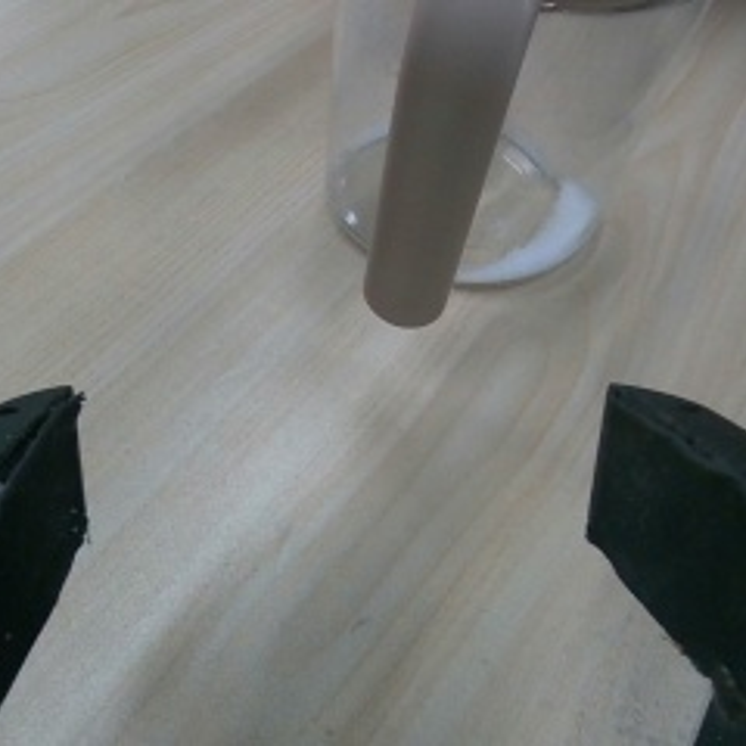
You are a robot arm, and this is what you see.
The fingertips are 4 centimeters off the work surface.
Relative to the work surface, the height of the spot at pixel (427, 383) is 0 centimeters.
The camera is 14 centimeters above the work surface.
